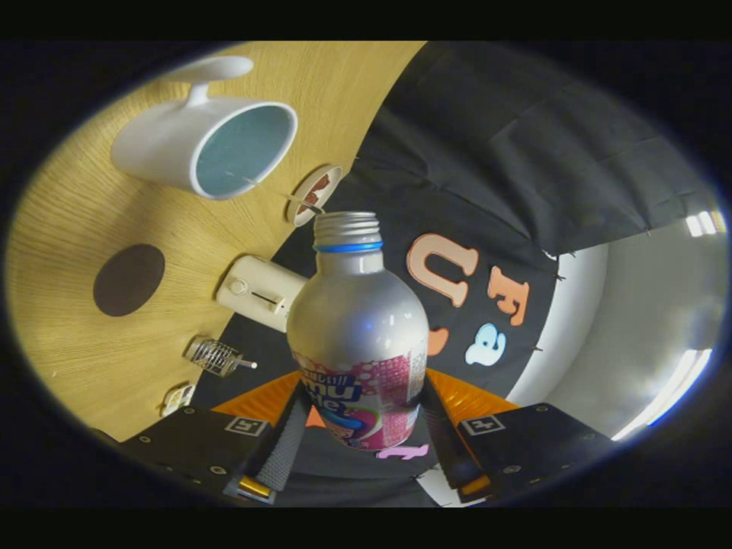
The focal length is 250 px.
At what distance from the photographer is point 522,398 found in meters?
1.11

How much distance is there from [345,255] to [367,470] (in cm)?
112.6

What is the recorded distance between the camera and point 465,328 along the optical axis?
0.89 m

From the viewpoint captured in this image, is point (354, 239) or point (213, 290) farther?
point (213, 290)

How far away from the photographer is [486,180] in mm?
813

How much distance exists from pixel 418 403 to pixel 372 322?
0.252 ft

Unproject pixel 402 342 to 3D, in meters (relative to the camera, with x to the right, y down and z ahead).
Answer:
(0.015, 0.031, 0.096)

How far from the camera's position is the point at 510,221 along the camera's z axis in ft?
3.08

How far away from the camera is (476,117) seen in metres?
0.59

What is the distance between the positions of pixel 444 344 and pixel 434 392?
82.1cm

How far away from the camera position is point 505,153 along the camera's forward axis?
2.199 feet

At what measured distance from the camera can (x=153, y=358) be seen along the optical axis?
9.80 inches

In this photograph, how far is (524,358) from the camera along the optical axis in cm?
95.3

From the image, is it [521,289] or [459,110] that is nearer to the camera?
[459,110]

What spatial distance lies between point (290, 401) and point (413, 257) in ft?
2.68

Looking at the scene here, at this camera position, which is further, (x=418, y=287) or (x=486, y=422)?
(x=418, y=287)

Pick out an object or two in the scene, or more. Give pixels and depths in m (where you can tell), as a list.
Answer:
- wooden table (70,343)
- dark round coaster (129,280)
- cream box (257,290): 0.435 m
- bottle (358,328): 0.092 m
- small round dish (314,194)
- white cup (207,145)

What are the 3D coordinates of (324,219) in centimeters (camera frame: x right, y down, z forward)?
(-1.7, -2.6, 10.0)
